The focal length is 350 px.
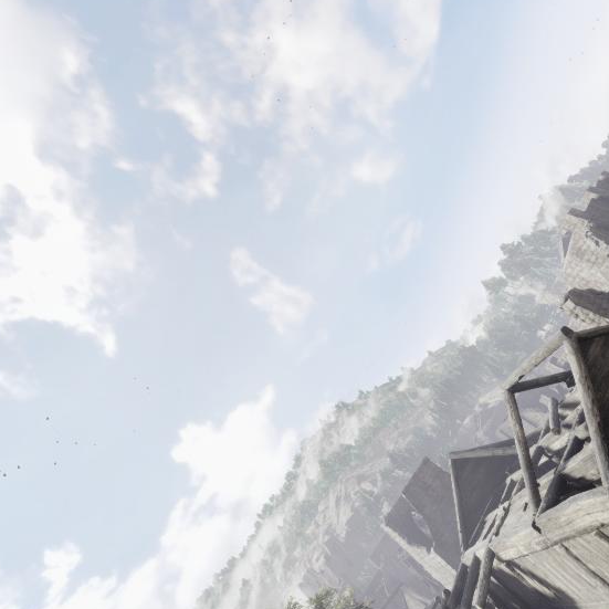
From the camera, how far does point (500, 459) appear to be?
2357 centimetres

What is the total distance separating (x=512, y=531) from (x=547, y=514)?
11.1ft

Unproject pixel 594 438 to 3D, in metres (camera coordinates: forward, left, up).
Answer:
(10.75, -8.76, -4.04)

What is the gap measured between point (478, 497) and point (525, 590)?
6.03 m

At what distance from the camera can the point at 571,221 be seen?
2844cm

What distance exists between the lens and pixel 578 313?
1809cm

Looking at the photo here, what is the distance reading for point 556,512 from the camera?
38.8ft

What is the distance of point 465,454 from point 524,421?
2545cm

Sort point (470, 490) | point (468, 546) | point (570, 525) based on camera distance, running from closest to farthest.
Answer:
point (570, 525) → point (468, 546) → point (470, 490)

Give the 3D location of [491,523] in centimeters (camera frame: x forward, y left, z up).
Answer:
(1895, -1001, -1168)

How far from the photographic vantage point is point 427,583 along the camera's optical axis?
143 ft

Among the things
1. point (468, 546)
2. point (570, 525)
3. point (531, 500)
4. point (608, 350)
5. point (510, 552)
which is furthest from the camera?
point (468, 546)

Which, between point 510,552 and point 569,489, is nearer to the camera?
point 569,489

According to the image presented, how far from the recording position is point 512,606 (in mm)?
18308

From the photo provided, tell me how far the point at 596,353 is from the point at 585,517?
538 cm

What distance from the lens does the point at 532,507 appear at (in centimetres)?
1360

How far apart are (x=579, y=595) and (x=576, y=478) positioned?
4.40 m

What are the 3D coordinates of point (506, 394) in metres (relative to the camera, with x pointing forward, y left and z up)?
(16.58, -9.48, -4.19)

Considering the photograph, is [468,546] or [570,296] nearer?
[570,296]

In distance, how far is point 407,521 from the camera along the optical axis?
33853 mm

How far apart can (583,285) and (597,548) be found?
2613 centimetres

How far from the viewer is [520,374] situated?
15.4 m

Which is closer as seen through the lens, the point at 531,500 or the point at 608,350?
the point at 608,350
